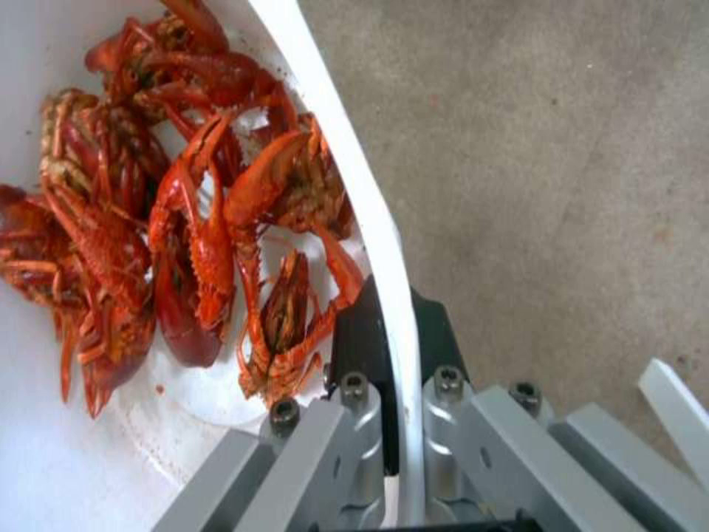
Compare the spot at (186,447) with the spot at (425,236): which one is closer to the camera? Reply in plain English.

The nearer one is the spot at (186,447).

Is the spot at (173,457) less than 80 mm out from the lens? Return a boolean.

False

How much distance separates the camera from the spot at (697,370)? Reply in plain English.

Roughly 606 mm from the viewpoint.

